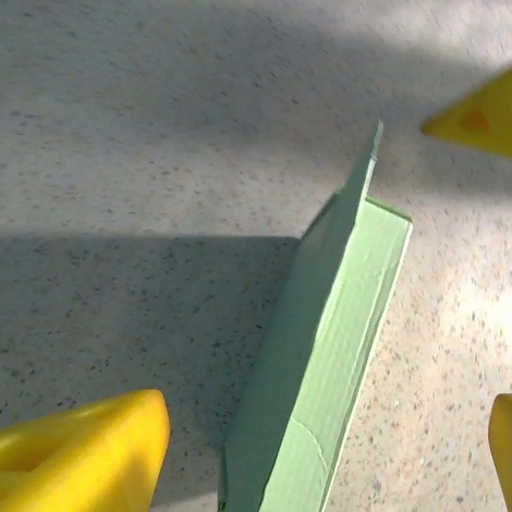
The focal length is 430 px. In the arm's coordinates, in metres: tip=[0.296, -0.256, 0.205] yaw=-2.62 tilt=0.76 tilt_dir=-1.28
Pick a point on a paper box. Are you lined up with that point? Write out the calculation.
Paper box: at (349, 285)
Spot straight below the gripper: (293, 400)
Gap right in the image ≈ 0.029 m
Gap up in the image ≈ 0.048 m
Image right, in the arm's axes = (cos(yaw), sin(yaw)) = (cos(-2.62), sin(-2.62)) = (-0.867, -0.498)
Image up, in the arm's axes = (-sin(yaw), cos(yaw)) = (0.498, -0.867)
Move = gap right * image right + gap up * image up = 0.029 * (-0.867, -0.498) + 0.048 * (0.498, -0.867) = (-0.001, -0.056) m
Goal = tip + move = (0.296, -0.256) + (-0.001, -0.056) = (0.295, -0.312) m
Length of the move = sqrt((-0.001)^2 + (-0.056)^2) = 0.056 m
Lined up (within 0.02 m)? 0.056 >= 0.02, so no
